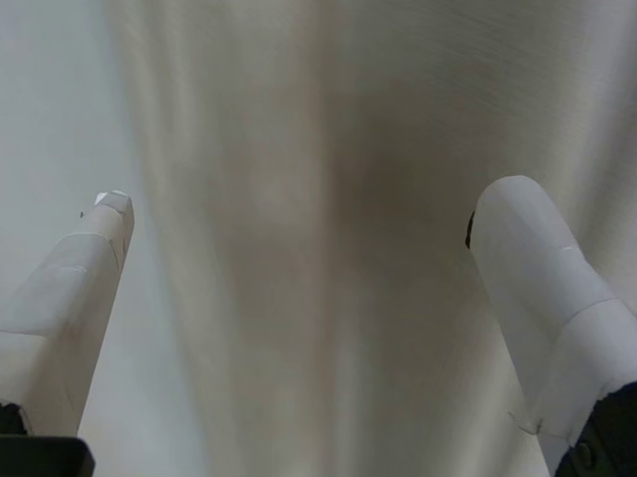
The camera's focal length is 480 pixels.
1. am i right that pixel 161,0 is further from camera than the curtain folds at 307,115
no
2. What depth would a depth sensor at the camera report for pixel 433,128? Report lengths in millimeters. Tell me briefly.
The camera is 238 mm from pixel 433,128.
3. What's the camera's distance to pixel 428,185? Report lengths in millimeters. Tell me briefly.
The camera is 256 mm from pixel 428,185.
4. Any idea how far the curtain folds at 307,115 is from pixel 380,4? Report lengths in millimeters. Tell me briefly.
Approximately 59 mm.
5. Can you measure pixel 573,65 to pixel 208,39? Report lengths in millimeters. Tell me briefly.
The distance is about 160 mm.
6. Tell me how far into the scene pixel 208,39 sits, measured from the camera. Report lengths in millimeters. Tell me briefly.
212 mm.
